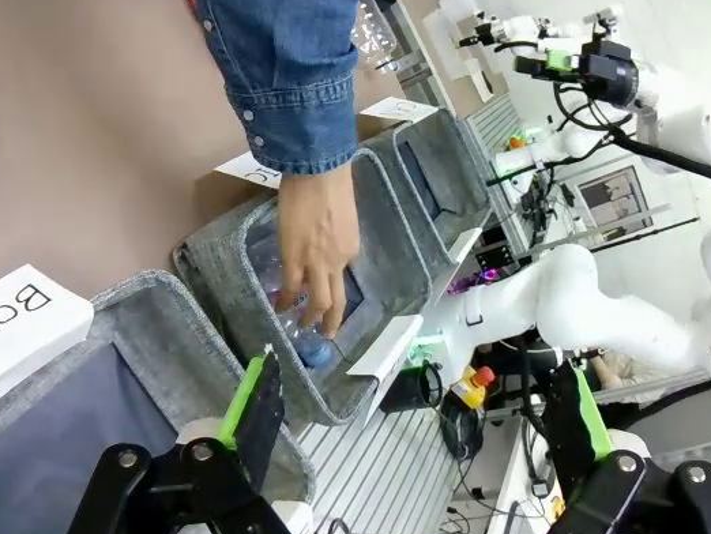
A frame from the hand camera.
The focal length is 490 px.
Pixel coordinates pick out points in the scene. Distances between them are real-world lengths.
Q1. Checking: how far is the spot at (279, 342) from the spot at (158, 364)?
A1. I'd say 10.8 cm.

Q2. How much distance lies between the spot at (101, 209) and the spot at (214, 358), point to point?
A2. I'd say 17.7 cm.

Q3. From where this photo was taken, how far away is the spot at (456, 21)?
A3. About 208.5 cm from the camera.

Q4. How far apart are the spot at (38, 526) and the spot at (456, 21) in real space, point to point?
A4. 236.0 cm or so.

Q5. If I'm looking through this camera, how far away is the spot at (707, 356)?
A5. That's 68.5 cm.

Q6. From where this photo was taken, how far away is the spot at (214, 358)?
A6. Around 37.1 cm.

Q7. Depth estimate for the spot at (279, 342), please.
A7. It's about 42.5 cm away.

Q8. So how far away from us is the spot at (38, 526) in this picture?
A8. Approximately 28.2 cm.

